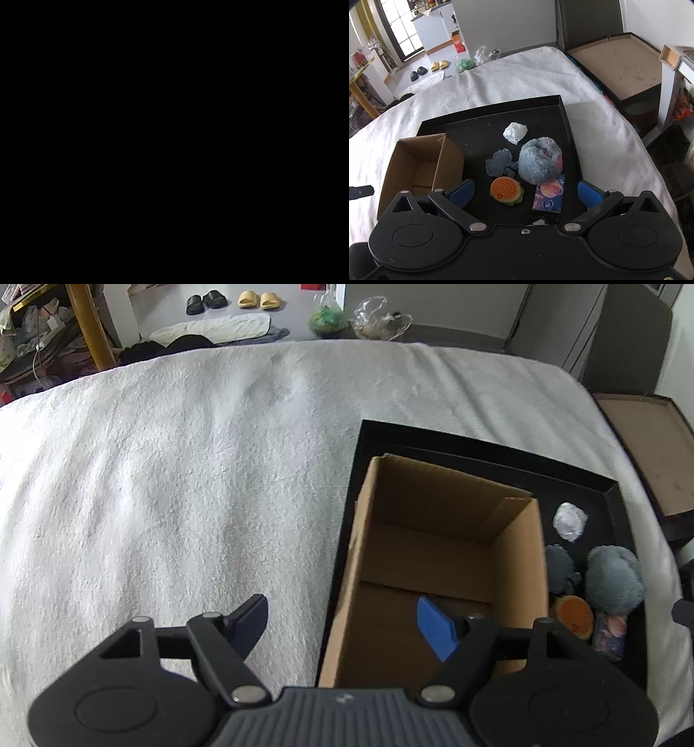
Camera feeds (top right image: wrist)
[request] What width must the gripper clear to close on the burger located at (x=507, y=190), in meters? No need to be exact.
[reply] around 0.06 m
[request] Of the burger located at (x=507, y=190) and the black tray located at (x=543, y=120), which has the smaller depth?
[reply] the burger
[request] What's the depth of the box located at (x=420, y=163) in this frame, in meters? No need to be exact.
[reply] around 0.32 m
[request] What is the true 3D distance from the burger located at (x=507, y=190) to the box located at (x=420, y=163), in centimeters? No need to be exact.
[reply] around 23 cm
